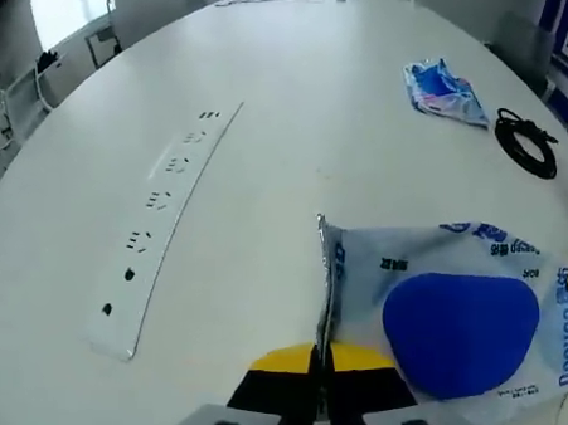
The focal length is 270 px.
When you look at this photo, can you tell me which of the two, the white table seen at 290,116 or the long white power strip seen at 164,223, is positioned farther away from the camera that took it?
the white table
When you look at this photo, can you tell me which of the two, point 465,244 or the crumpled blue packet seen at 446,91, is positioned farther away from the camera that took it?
the crumpled blue packet seen at 446,91
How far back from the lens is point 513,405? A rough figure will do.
roughly 8 cm
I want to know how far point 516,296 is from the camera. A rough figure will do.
roughly 12 cm
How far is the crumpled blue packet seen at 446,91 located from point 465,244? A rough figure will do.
roughly 22 cm
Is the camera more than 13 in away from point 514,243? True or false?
false
